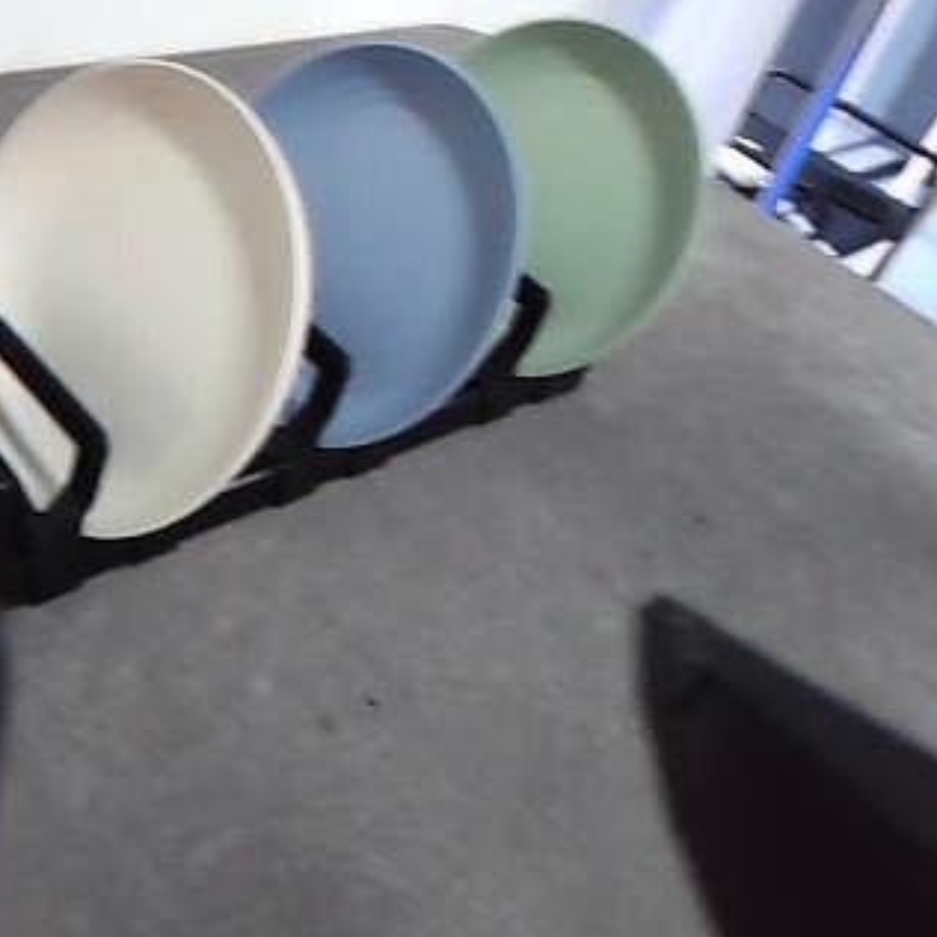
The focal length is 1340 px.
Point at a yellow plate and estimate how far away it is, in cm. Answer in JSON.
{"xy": [131, 292], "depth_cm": 59.1}
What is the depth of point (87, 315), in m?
0.60
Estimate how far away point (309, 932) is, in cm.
46.0
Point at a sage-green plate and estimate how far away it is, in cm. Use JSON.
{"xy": [606, 182], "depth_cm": 74.2}
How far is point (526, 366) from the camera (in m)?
0.73
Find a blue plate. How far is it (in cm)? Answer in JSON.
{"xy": [398, 235], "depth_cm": 65.2}
